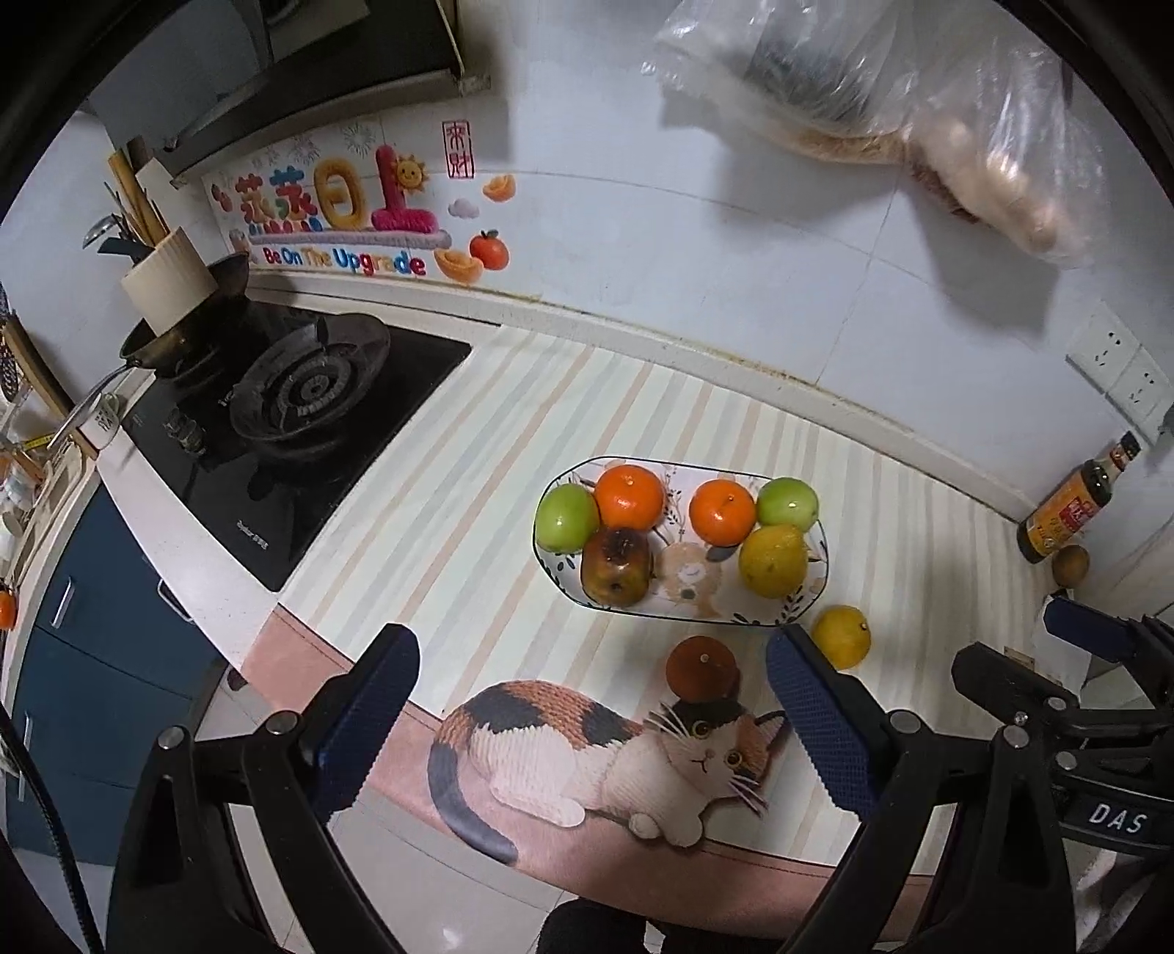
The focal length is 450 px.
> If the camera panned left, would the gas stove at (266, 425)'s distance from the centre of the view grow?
No.
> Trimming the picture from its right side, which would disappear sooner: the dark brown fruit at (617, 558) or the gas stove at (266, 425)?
The dark brown fruit.
